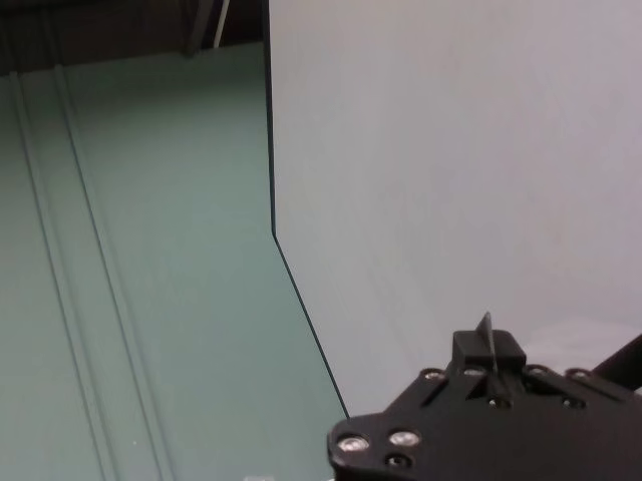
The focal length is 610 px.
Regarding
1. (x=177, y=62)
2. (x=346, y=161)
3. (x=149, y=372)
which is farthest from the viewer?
(x=177, y=62)

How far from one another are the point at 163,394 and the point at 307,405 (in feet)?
1.154

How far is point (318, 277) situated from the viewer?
29.20 inches

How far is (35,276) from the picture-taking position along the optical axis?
5.160 ft

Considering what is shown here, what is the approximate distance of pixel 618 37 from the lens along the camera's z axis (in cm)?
19.1

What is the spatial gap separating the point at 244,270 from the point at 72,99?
749mm

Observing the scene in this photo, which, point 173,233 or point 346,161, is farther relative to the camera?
point 173,233

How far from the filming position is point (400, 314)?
0.472m

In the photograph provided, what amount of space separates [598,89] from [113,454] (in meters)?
1.442

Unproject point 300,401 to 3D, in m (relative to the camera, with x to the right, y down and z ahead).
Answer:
(-0.074, 0.380, 1.511)

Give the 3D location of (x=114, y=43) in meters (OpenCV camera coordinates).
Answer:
(-0.675, -0.644, 1.922)

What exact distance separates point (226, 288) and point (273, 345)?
0.200 metres

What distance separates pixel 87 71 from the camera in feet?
6.114

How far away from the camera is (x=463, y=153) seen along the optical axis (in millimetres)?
302

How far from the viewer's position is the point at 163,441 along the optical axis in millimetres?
1435

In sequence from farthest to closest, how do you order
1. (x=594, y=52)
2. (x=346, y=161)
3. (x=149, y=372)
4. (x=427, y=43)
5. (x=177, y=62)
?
(x=177, y=62), (x=149, y=372), (x=346, y=161), (x=427, y=43), (x=594, y=52)

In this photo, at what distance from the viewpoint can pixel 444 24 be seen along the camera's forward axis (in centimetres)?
28.4

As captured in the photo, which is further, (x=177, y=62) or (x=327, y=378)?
(x=177, y=62)

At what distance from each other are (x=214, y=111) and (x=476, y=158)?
1.656m

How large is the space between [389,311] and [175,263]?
1.222 m

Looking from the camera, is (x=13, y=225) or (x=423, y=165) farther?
(x=13, y=225)

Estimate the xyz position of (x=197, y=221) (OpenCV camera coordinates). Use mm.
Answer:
(-369, -74, 1684)

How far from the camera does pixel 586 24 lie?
0.664ft
